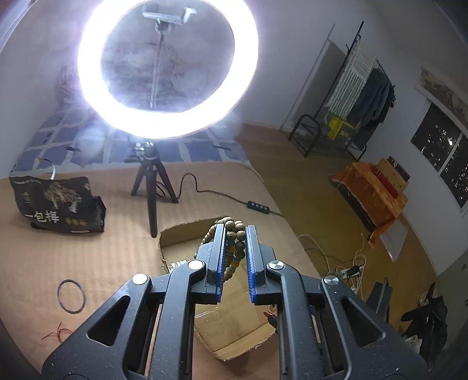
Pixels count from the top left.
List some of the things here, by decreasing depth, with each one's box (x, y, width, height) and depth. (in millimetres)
black clothes rack: [288, 21, 103, 140]; 2029 mm
orange cloth: [333, 162, 74, 83]; 1111 mm
black tripod: [131, 142, 47, 96]; 303 mm
cardboard box: [160, 219, 114, 141]; 256 mm

